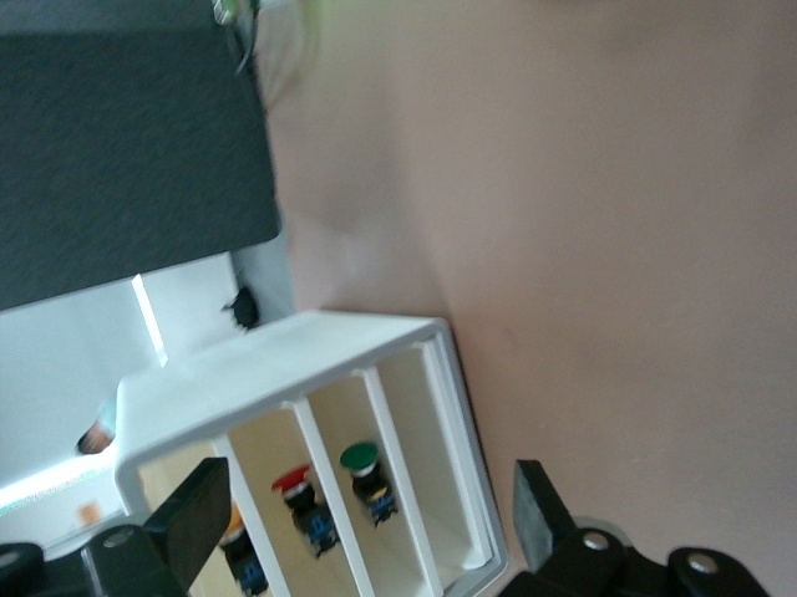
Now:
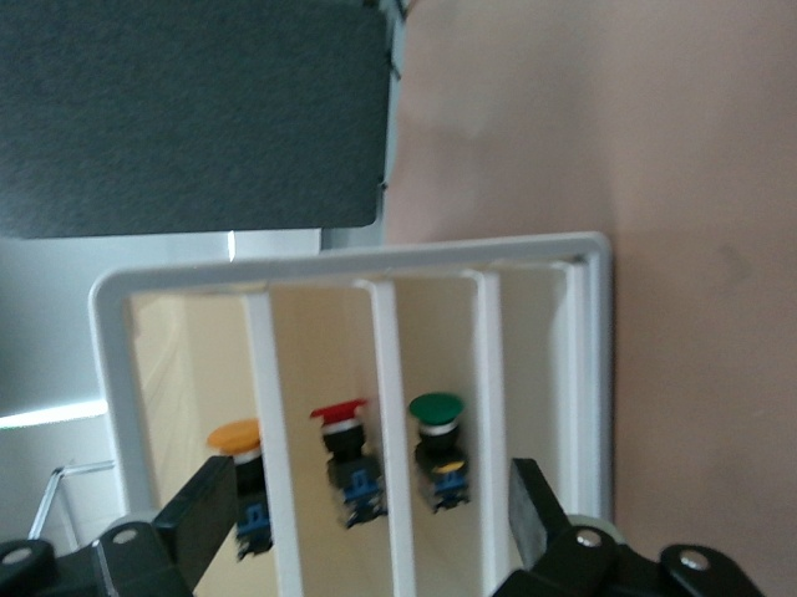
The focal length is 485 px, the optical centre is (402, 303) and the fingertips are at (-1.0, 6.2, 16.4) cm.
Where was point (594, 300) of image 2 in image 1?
[445, 361]
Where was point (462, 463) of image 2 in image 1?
[386, 488]
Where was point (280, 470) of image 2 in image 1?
[261, 534]
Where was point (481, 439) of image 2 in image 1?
[393, 471]
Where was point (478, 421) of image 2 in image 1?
[388, 459]
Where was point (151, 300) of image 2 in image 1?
[151, 466]
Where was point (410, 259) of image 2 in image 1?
[314, 380]
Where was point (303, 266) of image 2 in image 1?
[245, 410]
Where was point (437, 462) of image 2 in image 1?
[369, 492]
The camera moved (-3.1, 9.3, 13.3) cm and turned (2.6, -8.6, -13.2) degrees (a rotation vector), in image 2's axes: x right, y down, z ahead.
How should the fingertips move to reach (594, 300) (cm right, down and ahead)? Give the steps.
Same point in image 1: (445, 361)
Lens distortion: small
Without the rotation = (445, 361) rotated by (-2.6, 8.6, 13.2) degrees = (502, 402)
Parallax in y = 402 − 300 = 102 px
Pixels from centre = 402 − 303 = 99 px
Depth = (focal length × move down − pixels from centre × move ahead) ÷ parallax = (485 × 9.3 − 99 × 13.3) ÷ 102 = (4510.5 − 1316.7) ÷ 102 = 3193.8 ÷ 102 = 31.3 cm
Right of the camera = (x − centre x) × depth ÷ focal length = (594 − 402) × 31.3 ÷ 485 = 12.4 cm
Down from the camera = (y − centre y) × depth ÷ focal length = (300 − 303) × 31.3 ÷ 485 = -0.2 cm
From the fingertips = (right, down, depth) − fingertips = (12.4, -0.2, 31.3) − (-1.0, 6.2, 16.4) = (13.4, -6.4, 14.9) cm
Would the fingertips close on that exact spot? no
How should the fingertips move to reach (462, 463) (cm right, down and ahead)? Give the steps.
Same point in image 1: (386, 488)
Lens distortion: small
Without the rotation = (386, 488) rotated by (-2.6, 8.6, 13.2) degrees = (413, 513)
Parallax in y = 513 − 463 = 50 px
Pixels from centre = 513 − 303 = 210 px
Depth = (focal length × move down − pixels from centre × move ahead) ÷ parallax = (485 × 9.3 − 210 × 13.3) ÷ 50 = (4510.5 − 2793) ÷ 50 = 1717.5 ÷ 50 = 34.4 cm
Right of the camera = (x − centre x) × depth ÷ focal length = (462 − 402) × 34.4 ÷ 485 = 4.3 cm
Down from the camera = (y − centre y) × depth ÷ focal length = (463 − 303) × 34.4 ÷ 485 = 11.3 cm
From the fingertips = (right, down, depth) − fingertips = (4.3, 11.3, 34.4) − (-1.0, 6.2, 16.4) = (5.3, 5.1, 18.0) cm
Would the fingertips close on that exact spot? no
